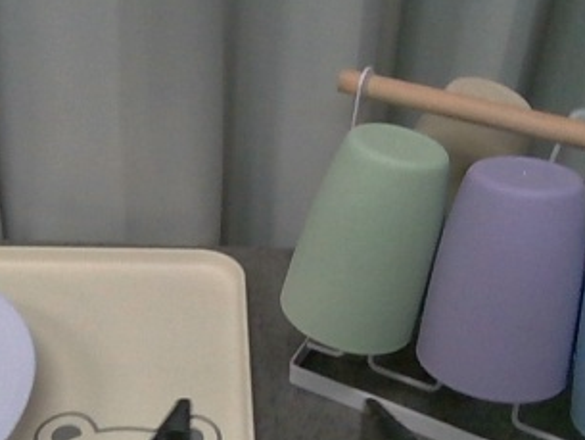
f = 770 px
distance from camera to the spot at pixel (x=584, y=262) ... 15.0 inches.
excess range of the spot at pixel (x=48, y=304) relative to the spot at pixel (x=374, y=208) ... 5.6 inches.
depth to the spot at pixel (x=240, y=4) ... 21.3 inches.
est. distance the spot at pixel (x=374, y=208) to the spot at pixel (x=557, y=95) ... 11.4 inches.
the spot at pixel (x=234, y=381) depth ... 18.9 inches.
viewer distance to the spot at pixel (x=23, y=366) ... 17.3 inches.
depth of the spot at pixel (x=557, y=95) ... 24.4 inches.
